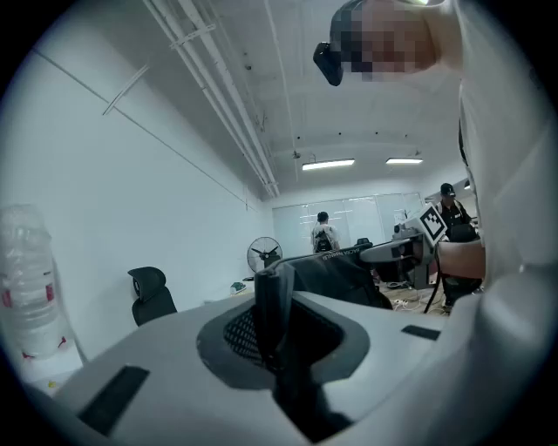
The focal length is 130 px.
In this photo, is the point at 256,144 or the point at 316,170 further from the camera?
the point at 316,170

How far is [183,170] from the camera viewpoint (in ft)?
3.632

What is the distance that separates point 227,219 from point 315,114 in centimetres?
287.7

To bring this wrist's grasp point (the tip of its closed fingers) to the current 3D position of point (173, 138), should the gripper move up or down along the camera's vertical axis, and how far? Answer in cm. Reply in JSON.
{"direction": "up", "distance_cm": 89.7}

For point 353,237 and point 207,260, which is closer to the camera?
point 207,260

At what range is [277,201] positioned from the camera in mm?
4132

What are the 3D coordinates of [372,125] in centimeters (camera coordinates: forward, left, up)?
(246.3, -242.1, 257.5)

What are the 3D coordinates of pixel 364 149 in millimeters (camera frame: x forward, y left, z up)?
(3072, -2443, 2162)

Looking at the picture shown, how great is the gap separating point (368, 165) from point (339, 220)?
7.627 feet

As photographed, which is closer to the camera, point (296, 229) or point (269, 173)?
point (269, 173)

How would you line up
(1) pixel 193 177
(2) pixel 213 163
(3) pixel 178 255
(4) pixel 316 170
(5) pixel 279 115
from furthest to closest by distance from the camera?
1. (4) pixel 316 170
2. (5) pixel 279 115
3. (2) pixel 213 163
4. (1) pixel 193 177
5. (3) pixel 178 255

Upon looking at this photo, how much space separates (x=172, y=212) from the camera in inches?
37.76

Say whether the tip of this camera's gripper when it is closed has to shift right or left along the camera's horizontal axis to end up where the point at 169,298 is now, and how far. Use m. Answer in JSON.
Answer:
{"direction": "left", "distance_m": 0.830}

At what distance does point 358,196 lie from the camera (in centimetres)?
374.1

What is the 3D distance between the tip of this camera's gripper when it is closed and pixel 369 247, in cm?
19.3

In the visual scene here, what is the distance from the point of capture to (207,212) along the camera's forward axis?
1.480 metres

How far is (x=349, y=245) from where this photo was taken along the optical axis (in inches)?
141.39

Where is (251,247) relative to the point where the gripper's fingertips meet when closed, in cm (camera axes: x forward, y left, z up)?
(244.4, 54.5, -40.8)

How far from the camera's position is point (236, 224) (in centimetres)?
224.3

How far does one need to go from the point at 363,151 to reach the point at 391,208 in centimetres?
207.6

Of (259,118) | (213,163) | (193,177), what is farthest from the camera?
(259,118)

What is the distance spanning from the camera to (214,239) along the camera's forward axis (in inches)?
60.72

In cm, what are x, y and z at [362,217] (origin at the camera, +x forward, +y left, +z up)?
(364.0, -256.8, 22.6)

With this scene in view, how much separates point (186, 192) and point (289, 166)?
132.57 inches

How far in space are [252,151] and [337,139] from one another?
2451mm

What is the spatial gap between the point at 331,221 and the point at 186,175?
12.081 ft

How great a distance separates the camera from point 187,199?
3.826 feet
